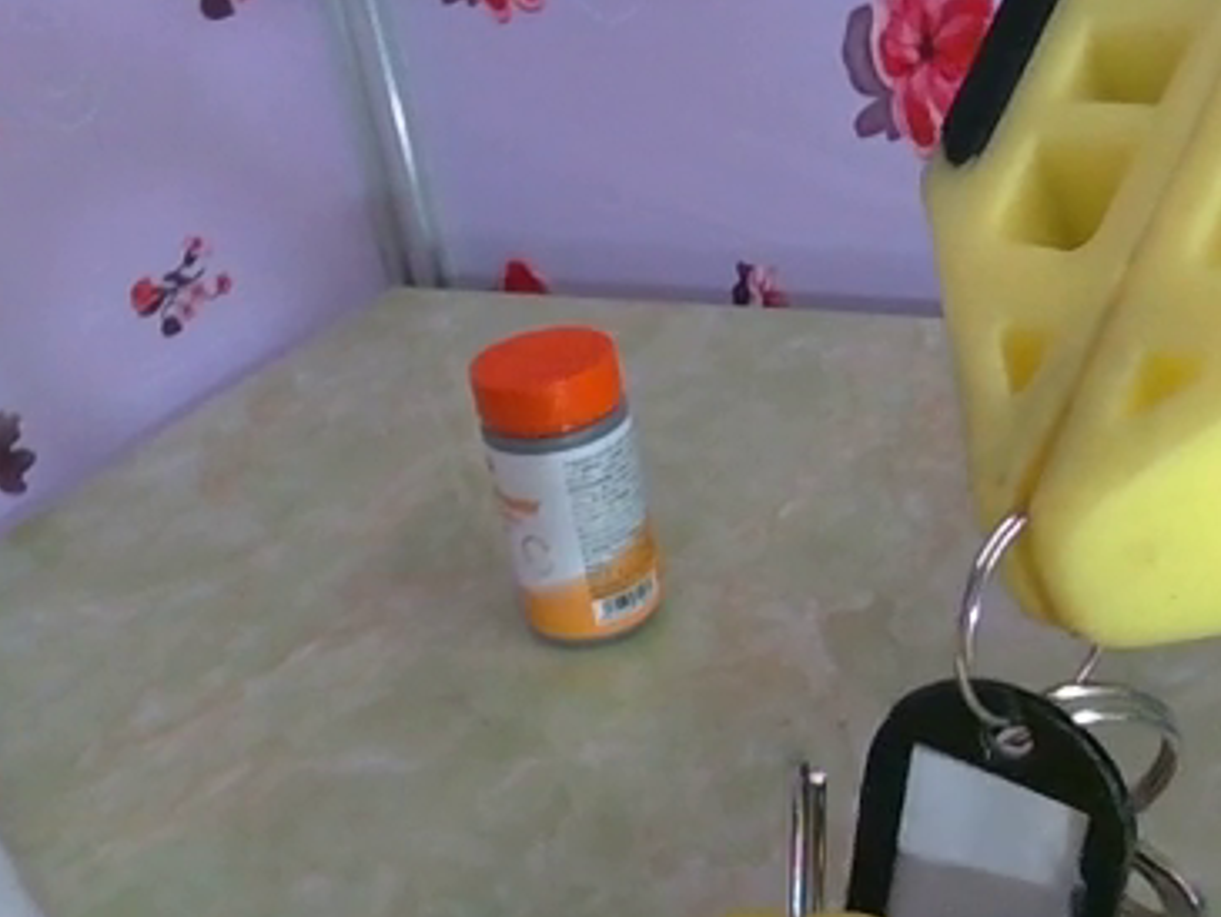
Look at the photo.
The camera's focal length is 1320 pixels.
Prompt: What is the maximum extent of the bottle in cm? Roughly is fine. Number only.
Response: 11

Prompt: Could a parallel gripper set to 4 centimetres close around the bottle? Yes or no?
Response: No.

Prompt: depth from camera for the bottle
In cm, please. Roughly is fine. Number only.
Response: 45

